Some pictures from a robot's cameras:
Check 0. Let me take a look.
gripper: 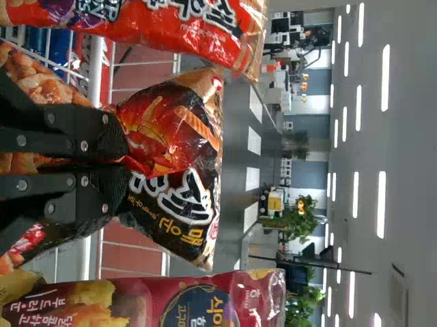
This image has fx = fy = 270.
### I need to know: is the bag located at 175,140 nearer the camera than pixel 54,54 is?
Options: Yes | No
Yes

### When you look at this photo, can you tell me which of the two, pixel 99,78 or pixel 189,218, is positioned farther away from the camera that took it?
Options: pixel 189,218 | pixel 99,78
pixel 99,78

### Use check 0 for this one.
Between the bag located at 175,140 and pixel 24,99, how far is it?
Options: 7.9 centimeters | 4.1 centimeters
7.9 centimeters

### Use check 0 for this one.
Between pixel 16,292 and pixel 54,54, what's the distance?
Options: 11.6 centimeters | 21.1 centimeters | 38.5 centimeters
21.1 centimeters

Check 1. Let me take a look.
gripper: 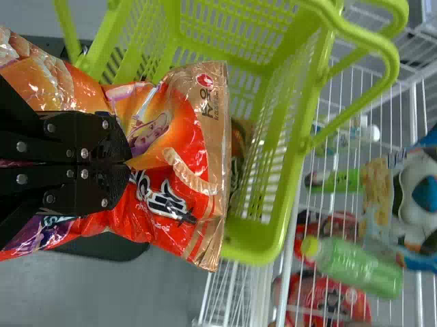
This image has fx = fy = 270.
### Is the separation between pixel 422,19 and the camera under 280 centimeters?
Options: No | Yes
Yes

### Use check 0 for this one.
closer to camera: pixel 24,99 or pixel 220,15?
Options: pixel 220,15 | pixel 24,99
pixel 24,99

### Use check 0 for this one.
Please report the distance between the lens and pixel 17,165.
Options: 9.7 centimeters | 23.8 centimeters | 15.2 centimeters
15.2 centimeters

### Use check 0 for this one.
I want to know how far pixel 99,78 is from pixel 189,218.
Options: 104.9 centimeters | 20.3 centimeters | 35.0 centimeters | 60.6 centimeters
20.3 centimeters

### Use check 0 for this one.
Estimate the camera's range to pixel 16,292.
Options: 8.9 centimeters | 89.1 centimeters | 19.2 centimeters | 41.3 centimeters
19.2 centimeters

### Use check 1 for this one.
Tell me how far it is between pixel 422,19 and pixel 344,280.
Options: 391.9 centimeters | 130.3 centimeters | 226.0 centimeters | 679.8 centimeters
226.0 centimeters

